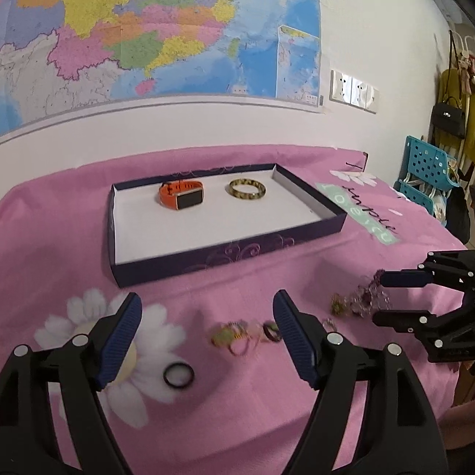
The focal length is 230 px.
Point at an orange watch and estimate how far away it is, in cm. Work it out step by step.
Position in the image: (177, 195)
Endpoints: (159, 198), (203, 191)
Size in pixels = √((203 - 159)² + (198 - 191)²) = 45 px
True size ≈ 6.3 cm
Distance from the camera = focal length × true size / size in pixels = 230 × 6.3 / 45 = 32.2 cm
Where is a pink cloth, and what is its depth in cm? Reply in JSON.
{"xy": [240, 421], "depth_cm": 11.1}
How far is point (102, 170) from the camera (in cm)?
37.9
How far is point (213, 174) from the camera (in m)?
0.372
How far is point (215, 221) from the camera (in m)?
0.295
